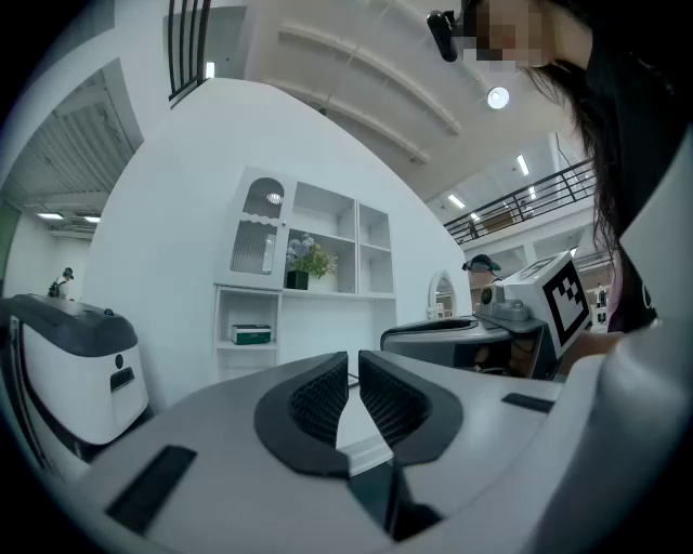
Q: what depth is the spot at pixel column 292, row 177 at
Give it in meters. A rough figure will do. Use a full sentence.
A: The z-distance from the camera to the spot at pixel column 292, row 177 is 0.8 m.
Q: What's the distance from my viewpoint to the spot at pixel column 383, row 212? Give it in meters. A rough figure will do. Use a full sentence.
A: Relative to the camera, the spot at pixel column 383, row 212 sits at a depth of 1.2 m.
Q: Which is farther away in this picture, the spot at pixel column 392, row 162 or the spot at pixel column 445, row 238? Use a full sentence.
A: Measured from the camera, the farther of the spot at pixel column 392, row 162 and the spot at pixel column 445, row 238 is the spot at pixel column 392, row 162.
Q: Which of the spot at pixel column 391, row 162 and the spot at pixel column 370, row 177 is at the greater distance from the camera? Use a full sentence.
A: Looking at the spot at pixel column 391, row 162 and the spot at pixel column 370, row 177, the one further back is the spot at pixel column 391, row 162.
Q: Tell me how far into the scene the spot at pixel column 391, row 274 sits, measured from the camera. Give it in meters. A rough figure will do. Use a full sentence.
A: The spot at pixel column 391, row 274 has a depth from the camera of 1.1 m.
